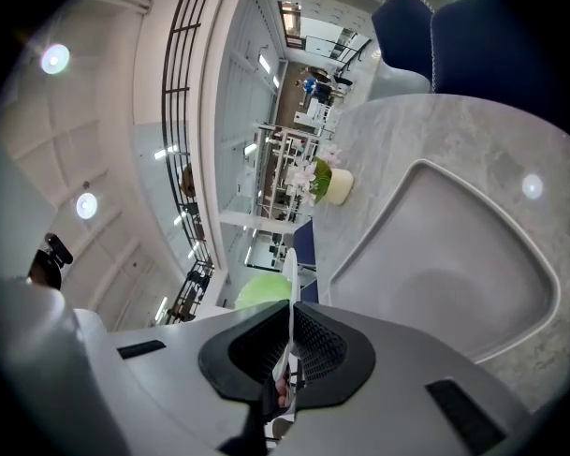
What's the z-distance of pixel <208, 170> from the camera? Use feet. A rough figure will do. 9 feet
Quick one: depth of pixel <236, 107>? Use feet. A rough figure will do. 10 feet
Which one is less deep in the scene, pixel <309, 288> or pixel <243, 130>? pixel <309, 288>
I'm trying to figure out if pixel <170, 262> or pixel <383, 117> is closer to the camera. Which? pixel <383, 117>
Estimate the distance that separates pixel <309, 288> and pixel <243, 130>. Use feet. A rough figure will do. 16 feet
